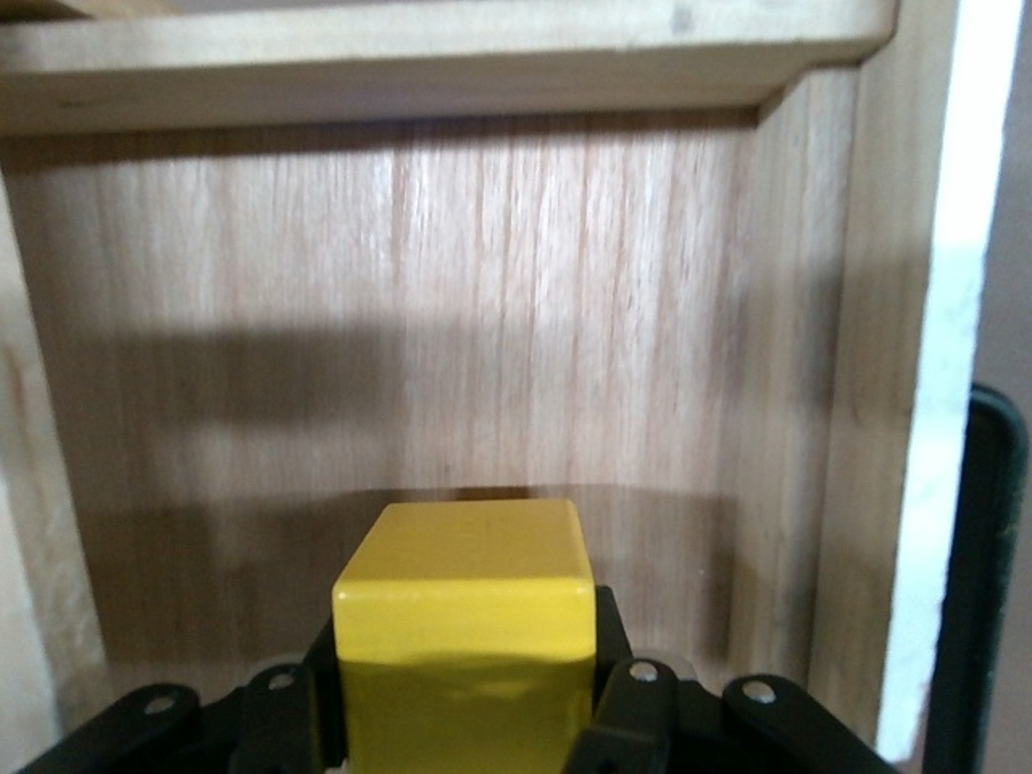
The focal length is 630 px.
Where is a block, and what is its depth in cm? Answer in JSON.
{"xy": [466, 631], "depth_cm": 11.4}
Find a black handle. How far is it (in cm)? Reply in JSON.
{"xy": [984, 597], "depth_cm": 14.7}
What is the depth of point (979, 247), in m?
0.097
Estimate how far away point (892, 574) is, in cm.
11.1
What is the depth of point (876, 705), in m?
0.117
